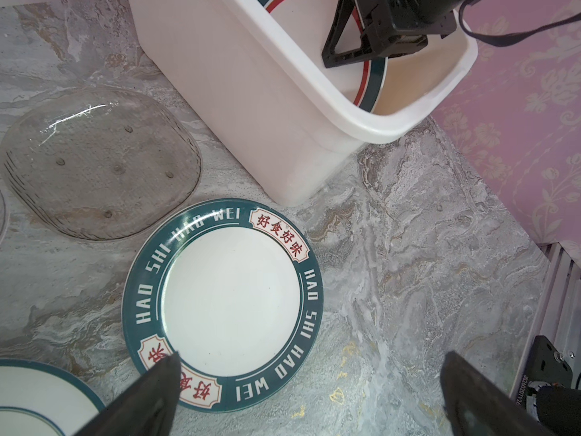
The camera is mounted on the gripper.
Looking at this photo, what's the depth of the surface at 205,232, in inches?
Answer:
11.1 inches
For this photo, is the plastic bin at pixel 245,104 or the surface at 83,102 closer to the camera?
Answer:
the plastic bin at pixel 245,104
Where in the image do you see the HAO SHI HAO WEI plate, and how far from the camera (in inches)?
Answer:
229,307, 10.5 inches
